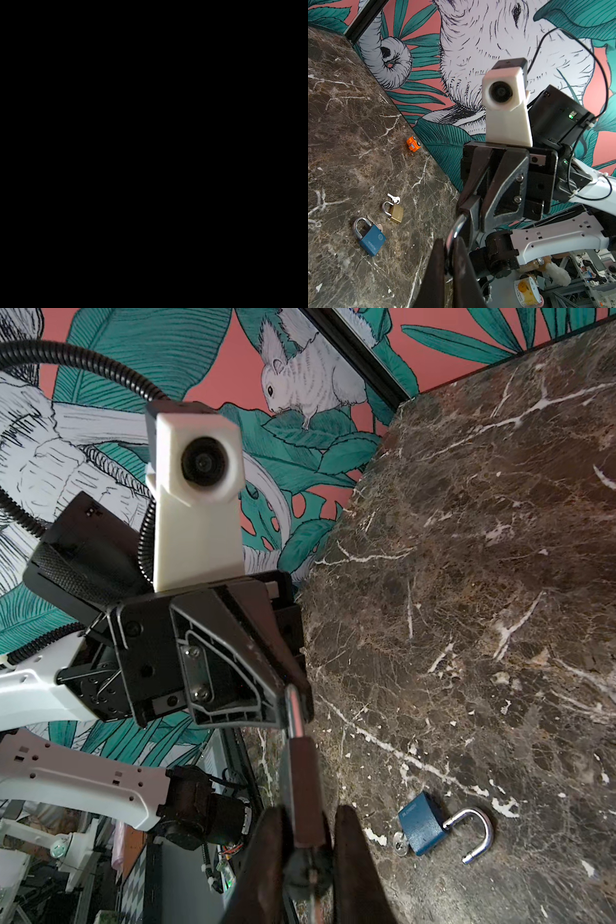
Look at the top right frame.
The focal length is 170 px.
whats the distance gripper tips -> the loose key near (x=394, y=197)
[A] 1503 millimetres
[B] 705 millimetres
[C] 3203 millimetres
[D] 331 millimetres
[D]
